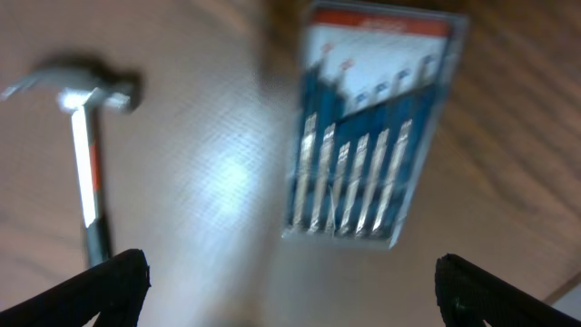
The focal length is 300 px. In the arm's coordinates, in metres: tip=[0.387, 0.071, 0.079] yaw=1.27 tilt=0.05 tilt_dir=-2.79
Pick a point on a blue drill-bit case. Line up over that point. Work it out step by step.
Blue drill-bit case: pixel (379, 55)
Spot straight below the gripper: (296, 162)
Error right in the picture ≈ 0.041 m
Error up in the picture ≈ 0.060 m
Picture right, in the arm's axes = (cos(yaw), sin(yaw)) = (cos(1.27), sin(1.27)) = (0.296, 0.955)
Picture up, in the arm's axes = (-sin(yaw), cos(yaw)) = (-0.955, 0.296)
Move = error right · picture right + error up · picture up = 0.041 · (0.296, 0.955) + 0.060 · (-0.955, 0.296) = (-0.045, 0.057) m
New position = tip + move = (0.387, 0.071) + (-0.045, 0.057) = (0.342, 0.128) m
Length of the move = √((-0.045)² + 0.057²) = 0.073 m
Lined up before moving (within 0.02 m)? 0.073 ≥ 0.02, so no
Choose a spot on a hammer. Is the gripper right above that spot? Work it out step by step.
Hammer: pixel (89, 89)
Spot straight below the gripper: (296, 162)
Error right in the picture ≈ -0.115 m
Error up in the picture ≈ 0.041 m
Picture right, in the arm's axes = (cos(yaw), sin(yaw)) = (cos(1.27), sin(1.27)) = (0.296, 0.955)
Picture up, in the arm's axes = (-sin(yaw), cos(yaw)) = (-0.955, 0.296)
Move = error right · picture right + error up · picture up = -0.115 · (0.296, 0.955) + 0.041 · (-0.955, 0.296) = (-0.073, -0.098) m
New position = tip + move = (0.387, 0.071) + (-0.073, -0.098) = (0.314, -0.027) m
Length of the move = √((-0.073)² + (-0.098)²) = 0.122 m
Lined up (within 0.02 m)? 0.122 ≥ 0.02, so no
